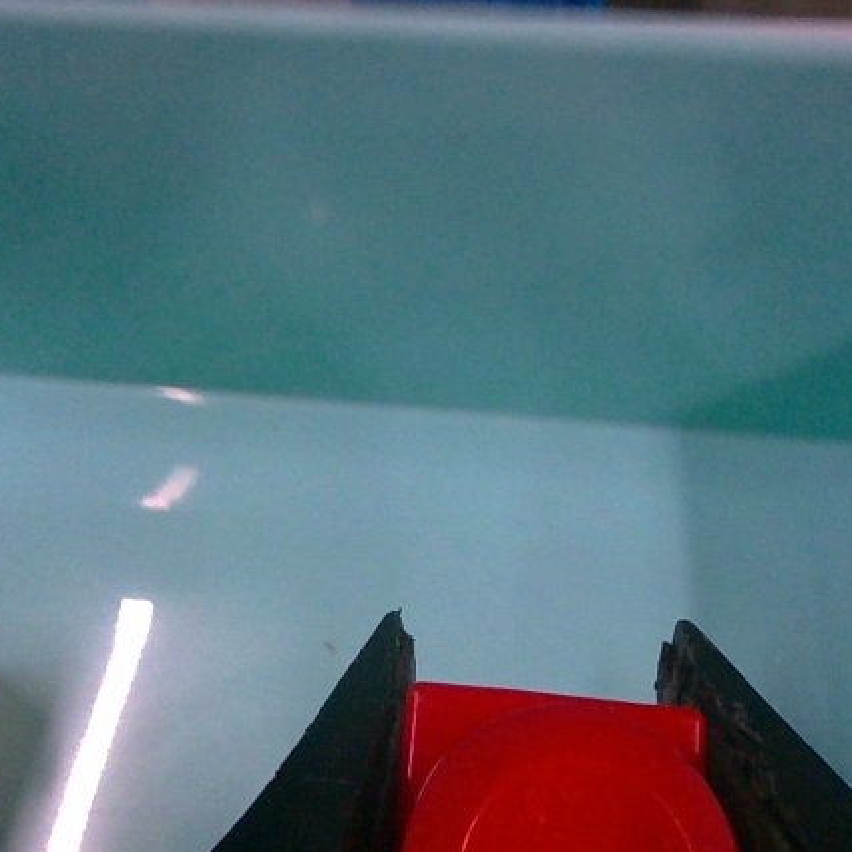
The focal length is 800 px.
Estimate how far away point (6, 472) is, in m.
0.189
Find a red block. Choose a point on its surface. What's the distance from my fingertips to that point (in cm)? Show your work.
Where the fingertips would meet: pixel (529, 644), depth ≈ 10.1 cm
Red block: pixel (568, 823), depth ≈ 6.6 cm
Forward = object depth - fingertip depth = 6.6 - 10.1 = -3.5 cm
Right of the fingertips ≈ 0.0 cm
Down from the fingertips ≈ 0.7 cm
Total distance = √(forward² + right² + down²) = √((-3.5)² + 0.0² + 0.7²) = 3.6 cm
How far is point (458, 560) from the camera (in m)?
0.176
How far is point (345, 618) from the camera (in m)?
0.171
